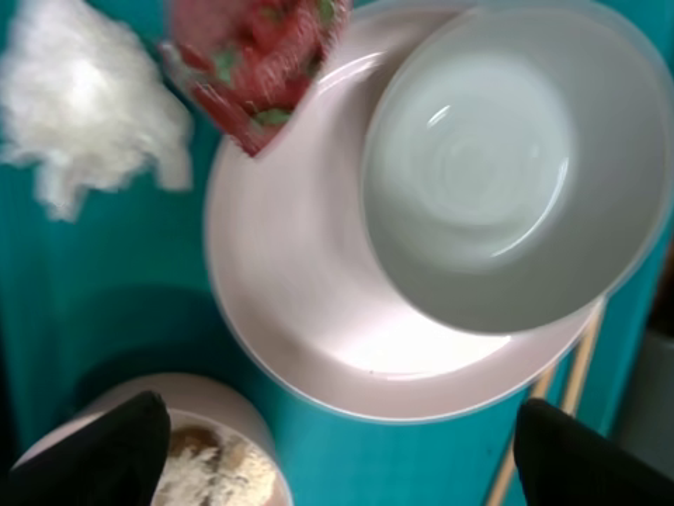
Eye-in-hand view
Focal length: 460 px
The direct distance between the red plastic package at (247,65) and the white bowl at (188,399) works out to 14.2 cm.
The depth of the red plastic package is 14.2 cm.
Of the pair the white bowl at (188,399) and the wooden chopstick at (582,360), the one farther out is the wooden chopstick.
